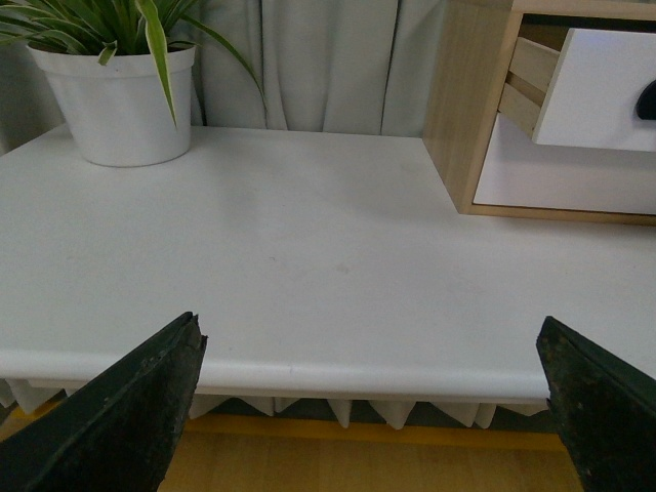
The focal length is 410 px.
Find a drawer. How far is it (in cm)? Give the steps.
Pixel: (572, 96)
Opposite edges: (576, 145), (583, 29)
Size in pixels = √((583 − 576)² + (145 − 29)²) = 116 px
True size ≈ 8.2 cm
Distance from the camera = focal length × true size / size in pixels = 410 × 8.2 / 116 = 29.0 cm
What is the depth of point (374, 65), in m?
0.59
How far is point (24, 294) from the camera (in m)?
0.32
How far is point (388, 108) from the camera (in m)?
0.64
